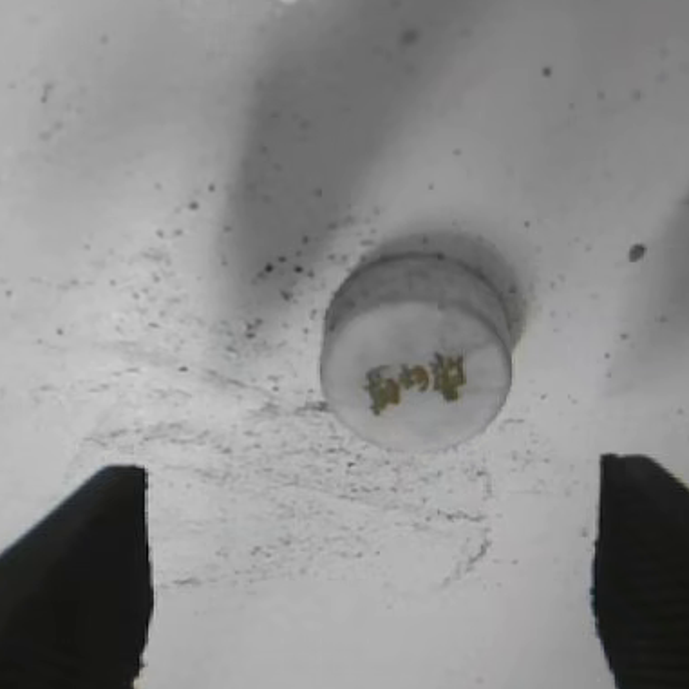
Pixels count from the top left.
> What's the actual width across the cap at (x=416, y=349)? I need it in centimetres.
2.8 centimetres
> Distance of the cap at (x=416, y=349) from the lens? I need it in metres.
0.127 metres
